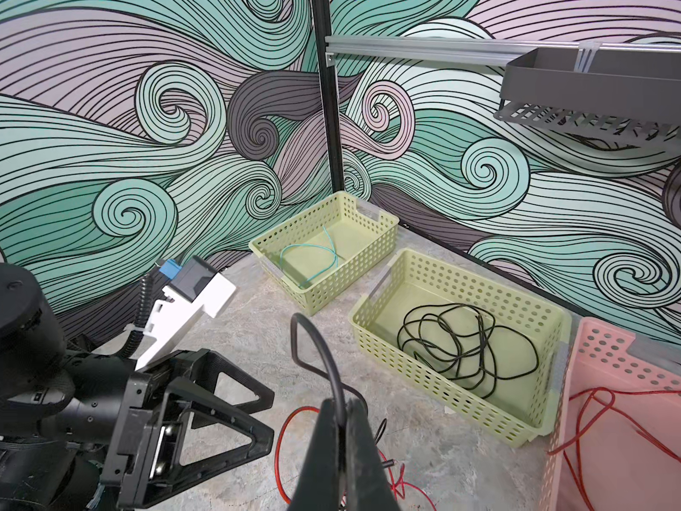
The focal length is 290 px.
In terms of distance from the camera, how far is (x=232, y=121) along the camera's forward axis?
24.48 inches

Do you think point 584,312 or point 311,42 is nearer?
point 584,312

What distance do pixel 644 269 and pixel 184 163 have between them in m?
0.851

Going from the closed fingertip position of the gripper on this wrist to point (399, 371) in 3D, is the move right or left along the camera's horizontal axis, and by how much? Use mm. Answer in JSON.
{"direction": "right", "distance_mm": 96}

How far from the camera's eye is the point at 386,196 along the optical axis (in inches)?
31.73

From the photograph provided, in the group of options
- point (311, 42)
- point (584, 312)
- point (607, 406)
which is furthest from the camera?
point (311, 42)

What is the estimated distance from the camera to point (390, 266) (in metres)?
0.574

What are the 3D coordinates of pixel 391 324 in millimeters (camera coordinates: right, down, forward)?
(100, 125, 564)

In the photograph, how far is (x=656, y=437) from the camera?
411 millimetres

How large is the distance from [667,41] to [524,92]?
0.189m

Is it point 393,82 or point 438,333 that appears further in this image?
point 393,82

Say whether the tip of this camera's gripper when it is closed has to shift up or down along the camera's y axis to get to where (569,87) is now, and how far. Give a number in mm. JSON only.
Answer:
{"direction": "up", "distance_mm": 226}

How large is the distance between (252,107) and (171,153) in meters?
0.198

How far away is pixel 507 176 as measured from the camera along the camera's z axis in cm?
56.0

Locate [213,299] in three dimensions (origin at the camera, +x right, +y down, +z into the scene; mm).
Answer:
(-104, 34, 235)

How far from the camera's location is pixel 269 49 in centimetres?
61.4

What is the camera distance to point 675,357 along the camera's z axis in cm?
41.5

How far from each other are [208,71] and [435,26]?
1.435 feet

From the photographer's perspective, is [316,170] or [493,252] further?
[316,170]

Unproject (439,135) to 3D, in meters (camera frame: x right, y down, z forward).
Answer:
(0.214, -0.242, 0.620)

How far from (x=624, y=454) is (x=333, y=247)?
60.0 centimetres

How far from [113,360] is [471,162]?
0.638m

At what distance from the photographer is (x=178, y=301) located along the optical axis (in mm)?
234

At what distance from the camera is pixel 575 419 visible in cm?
43.2

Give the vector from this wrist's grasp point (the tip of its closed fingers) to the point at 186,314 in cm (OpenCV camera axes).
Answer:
(-12.3, -0.6, 13.2)

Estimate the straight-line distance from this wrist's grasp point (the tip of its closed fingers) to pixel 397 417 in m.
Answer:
0.402

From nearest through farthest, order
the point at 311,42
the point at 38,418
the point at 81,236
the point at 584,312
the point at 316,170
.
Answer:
the point at 38,418, the point at 81,236, the point at 584,312, the point at 311,42, the point at 316,170
